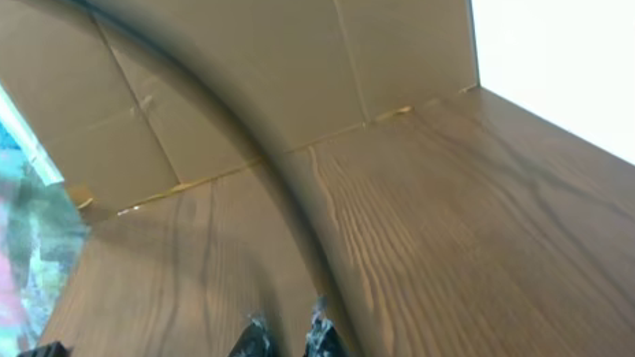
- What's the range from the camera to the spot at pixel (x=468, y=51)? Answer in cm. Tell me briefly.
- The spot at pixel (x=468, y=51) is at a depth of 84.1 centimetres.
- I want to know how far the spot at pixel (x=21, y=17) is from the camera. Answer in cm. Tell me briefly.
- Measured from the camera, the spot at pixel (x=21, y=17) is 68.4 centimetres away.
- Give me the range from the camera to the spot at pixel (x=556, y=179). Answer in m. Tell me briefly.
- From the lens, the spot at pixel (x=556, y=179) is about 0.570 metres away.
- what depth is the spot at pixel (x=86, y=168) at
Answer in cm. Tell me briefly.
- Seen from the camera, the spot at pixel (x=86, y=168) lies at a depth of 81.2 centimetres.
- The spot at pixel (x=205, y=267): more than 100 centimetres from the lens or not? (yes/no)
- no
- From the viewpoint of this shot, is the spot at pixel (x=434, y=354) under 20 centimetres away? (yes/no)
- no
